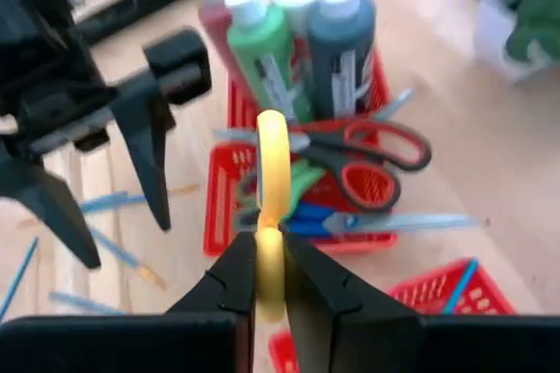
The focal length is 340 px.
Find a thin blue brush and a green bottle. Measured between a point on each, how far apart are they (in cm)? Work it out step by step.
Thin blue brush: pixel (464, 281), depth ≈ 21.6 cm
Green bottle: pixel (260, 40), depth ≈ 25.5 cm
Gap across the image ≈ 21.6 cm
Depth gap = 25.5 - 21.6 = 3.9 cm
Distance = √(gap across the image² + depth gap²) = √(21.6² + 3.9²) = 21.9 cm
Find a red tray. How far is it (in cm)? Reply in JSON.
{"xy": [233, 155], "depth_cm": 32.3}
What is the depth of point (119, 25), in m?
0.572
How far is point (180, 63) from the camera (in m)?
0.193
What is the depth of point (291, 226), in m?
0.282
